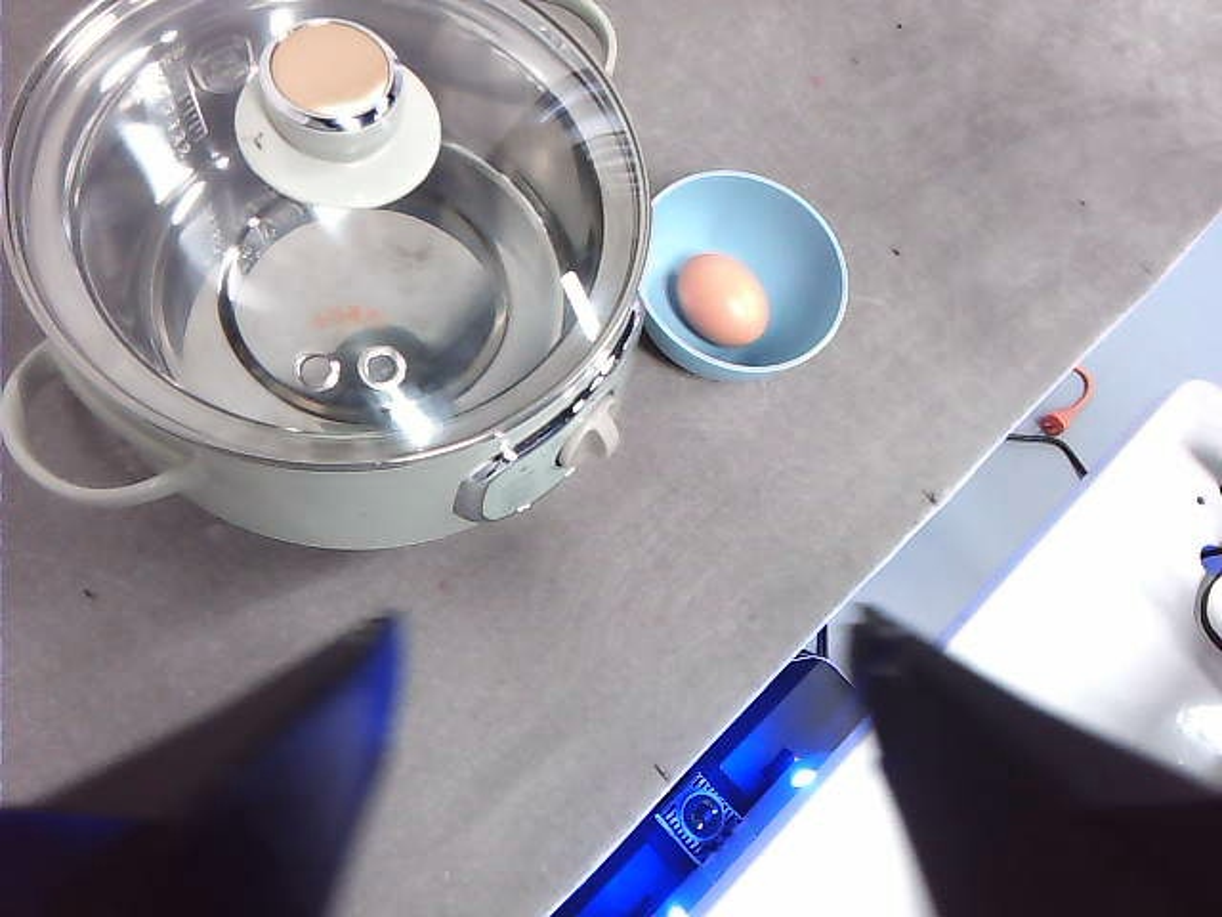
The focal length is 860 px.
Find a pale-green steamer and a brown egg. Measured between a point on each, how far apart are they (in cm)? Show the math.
Pale-green steamer: pixel (289, 501), depth ≈ 33.7 cm
Brown egg: pixel (724, 298), depth ≈ 48.0 cm
Gap in the image plane ≈ 21.3 cm
Depth gap = 48.0 - 33.7 = 14.3 cm
Straight-line distance = √(gap in the image plane² + depth gap²) = √(21.3² + 14.3²) = 25.7 cm
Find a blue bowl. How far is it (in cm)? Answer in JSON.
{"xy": [812, 237], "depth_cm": 47.4}
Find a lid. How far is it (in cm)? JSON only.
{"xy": [480, 172], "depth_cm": 45.6}
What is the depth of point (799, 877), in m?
0.419
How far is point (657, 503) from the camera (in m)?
0.471
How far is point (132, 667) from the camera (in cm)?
40.1
